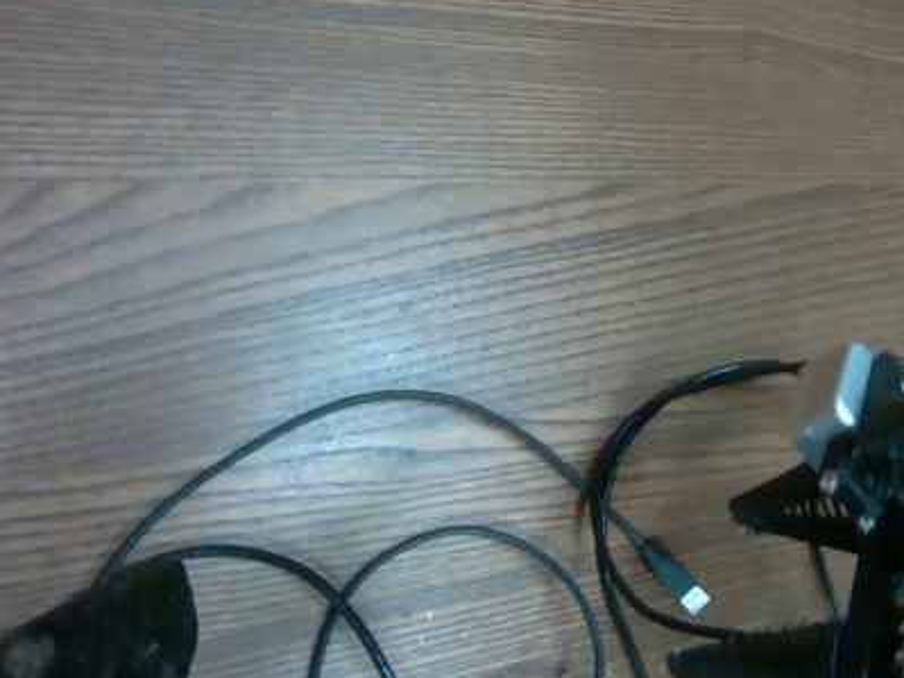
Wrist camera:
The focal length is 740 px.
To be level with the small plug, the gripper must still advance 22cm.
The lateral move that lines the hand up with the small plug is 5cm to the right.
